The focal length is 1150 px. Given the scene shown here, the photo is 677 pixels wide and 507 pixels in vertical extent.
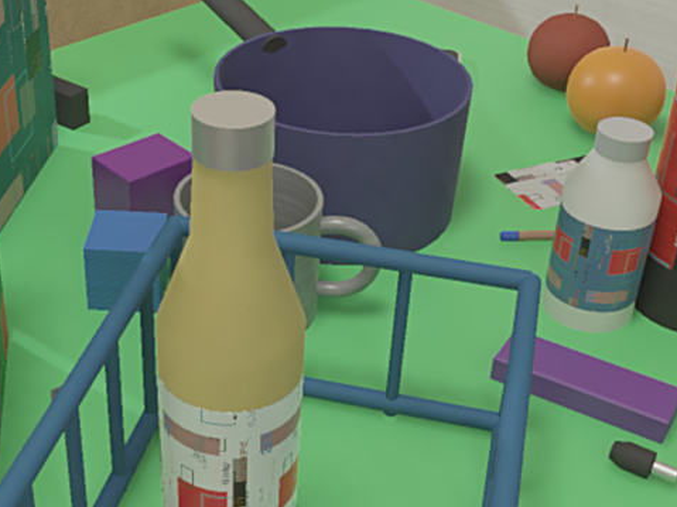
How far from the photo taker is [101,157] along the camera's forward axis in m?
0.746

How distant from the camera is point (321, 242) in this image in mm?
573

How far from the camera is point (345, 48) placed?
83.5cm

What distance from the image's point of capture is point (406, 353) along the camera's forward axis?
0.669 m

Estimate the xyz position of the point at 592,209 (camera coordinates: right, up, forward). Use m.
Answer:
(0.142, 0.024, 0.656)

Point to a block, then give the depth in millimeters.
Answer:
(71, 103), 863 millimeters

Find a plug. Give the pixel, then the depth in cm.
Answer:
[642, 462], 58.8 cm

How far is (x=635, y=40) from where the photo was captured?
3.831 ft

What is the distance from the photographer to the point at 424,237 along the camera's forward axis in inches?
29.87

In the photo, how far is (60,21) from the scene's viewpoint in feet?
3.615

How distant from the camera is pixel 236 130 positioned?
1.293 feet

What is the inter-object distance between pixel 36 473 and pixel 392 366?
0.225 metres

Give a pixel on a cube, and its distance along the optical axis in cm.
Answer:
(119, 254), 66.3 cm

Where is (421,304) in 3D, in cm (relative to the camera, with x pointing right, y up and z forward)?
(5.1, -3.1, 71.1)
